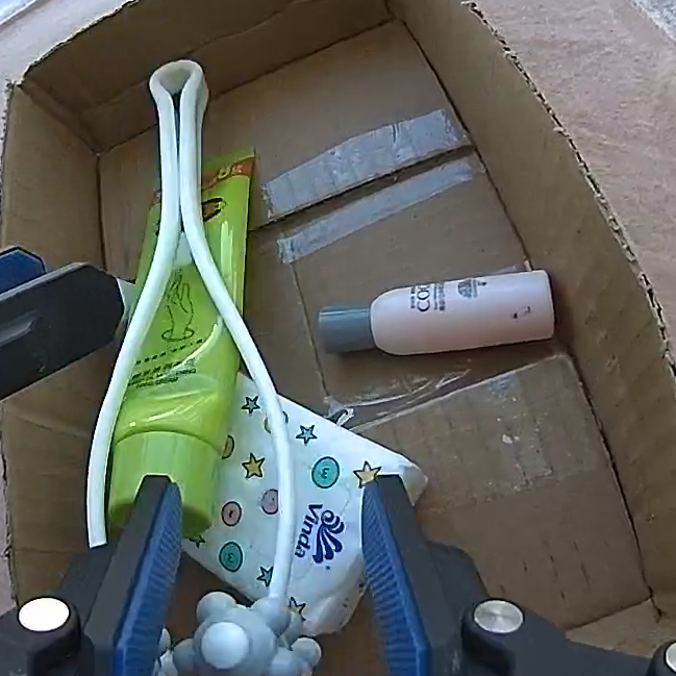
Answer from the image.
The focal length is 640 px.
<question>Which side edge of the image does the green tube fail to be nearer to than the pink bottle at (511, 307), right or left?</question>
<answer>Right.</answer>
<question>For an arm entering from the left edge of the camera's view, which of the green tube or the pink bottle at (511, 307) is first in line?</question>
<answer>The green tube.</answer>
